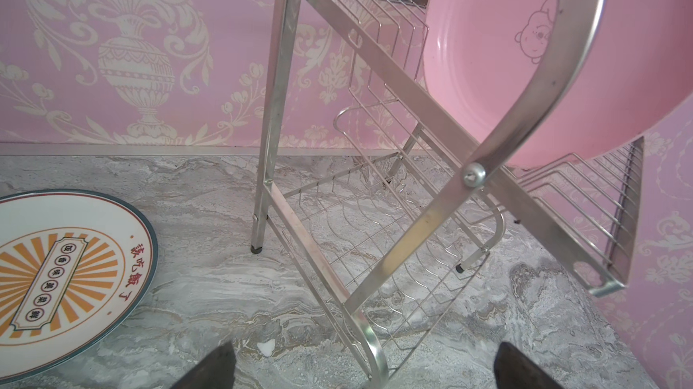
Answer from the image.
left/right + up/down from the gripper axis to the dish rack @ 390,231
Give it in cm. 5.0cm right, then 19.5cm down.
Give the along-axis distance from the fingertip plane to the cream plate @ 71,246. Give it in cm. 19.7cm.
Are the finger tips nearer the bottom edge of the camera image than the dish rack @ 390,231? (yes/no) Yes.
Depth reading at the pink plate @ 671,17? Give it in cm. 16.4cm.
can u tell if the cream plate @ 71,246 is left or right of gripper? Left.
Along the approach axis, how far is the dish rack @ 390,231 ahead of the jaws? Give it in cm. 38.8cm.
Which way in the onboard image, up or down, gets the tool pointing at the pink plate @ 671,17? Up.
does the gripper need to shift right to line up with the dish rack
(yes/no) Yes.
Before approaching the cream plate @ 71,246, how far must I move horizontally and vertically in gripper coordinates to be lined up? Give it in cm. 34.4cm left, then 9.4cm down.
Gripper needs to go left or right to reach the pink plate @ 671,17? Right.
